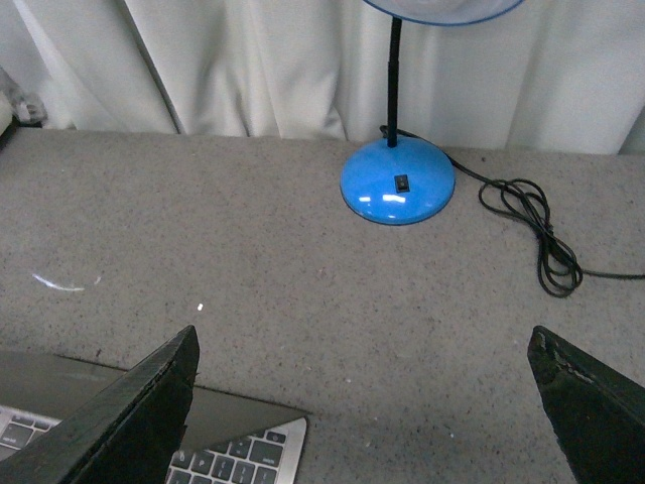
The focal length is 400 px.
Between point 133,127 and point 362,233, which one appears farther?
point 133,127

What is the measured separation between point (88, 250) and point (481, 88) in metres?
0.515

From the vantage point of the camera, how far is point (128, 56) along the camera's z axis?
0.525m

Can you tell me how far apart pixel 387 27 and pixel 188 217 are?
1.057 feet

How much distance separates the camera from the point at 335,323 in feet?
1.314

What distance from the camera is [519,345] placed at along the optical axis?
1.183 ft

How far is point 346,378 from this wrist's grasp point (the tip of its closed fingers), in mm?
284

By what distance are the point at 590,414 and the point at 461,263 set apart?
1.153ft

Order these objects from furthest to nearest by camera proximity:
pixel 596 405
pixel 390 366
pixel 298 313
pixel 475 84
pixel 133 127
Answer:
1. pixel 133 127
2. pixel 475 84
3. pixel 298 313
4. pixel 390 366
5. pixel 596 405

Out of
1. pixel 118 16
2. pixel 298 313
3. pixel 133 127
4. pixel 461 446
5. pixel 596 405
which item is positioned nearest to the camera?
pixel 596 405

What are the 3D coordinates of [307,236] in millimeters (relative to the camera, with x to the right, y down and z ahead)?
(-17, -12, 470)

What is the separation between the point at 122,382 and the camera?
0.076 m

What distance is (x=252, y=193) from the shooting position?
1.721ft

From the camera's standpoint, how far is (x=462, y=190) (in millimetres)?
476

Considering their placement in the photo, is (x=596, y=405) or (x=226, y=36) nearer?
(x=596, y=405)

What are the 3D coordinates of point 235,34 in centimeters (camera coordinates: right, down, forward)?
(-10.9, -26.6, 49.9)

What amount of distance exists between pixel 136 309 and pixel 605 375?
45.3cm

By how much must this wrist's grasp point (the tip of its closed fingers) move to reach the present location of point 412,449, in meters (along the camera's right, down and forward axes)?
(0.065, 0.142, 0.225)

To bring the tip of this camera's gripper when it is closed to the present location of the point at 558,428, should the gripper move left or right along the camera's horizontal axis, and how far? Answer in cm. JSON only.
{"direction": "right", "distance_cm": 4.5}

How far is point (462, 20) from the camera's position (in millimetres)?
266

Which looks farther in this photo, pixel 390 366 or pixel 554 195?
pixel 554 195

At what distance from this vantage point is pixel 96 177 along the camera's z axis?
1.934ft

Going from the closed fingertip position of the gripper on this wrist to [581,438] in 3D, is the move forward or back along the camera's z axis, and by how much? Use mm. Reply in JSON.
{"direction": "back", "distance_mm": 18}

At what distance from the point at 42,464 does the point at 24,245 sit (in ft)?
1.947

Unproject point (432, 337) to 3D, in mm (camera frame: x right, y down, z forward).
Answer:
(104, 85, 377)

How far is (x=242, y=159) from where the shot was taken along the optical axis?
22.23 inches
